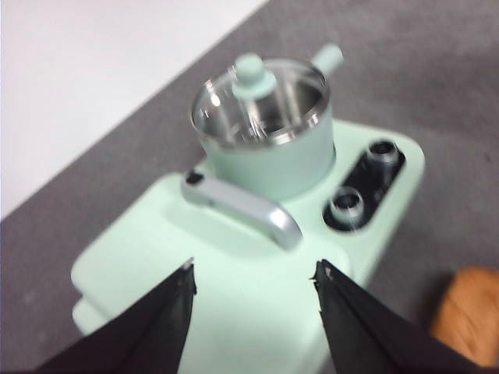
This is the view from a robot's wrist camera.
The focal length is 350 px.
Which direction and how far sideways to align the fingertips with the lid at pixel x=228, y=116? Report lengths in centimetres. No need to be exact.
Left by 3 centimetres
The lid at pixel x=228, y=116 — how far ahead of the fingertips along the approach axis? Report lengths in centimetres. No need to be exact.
33 centimetres
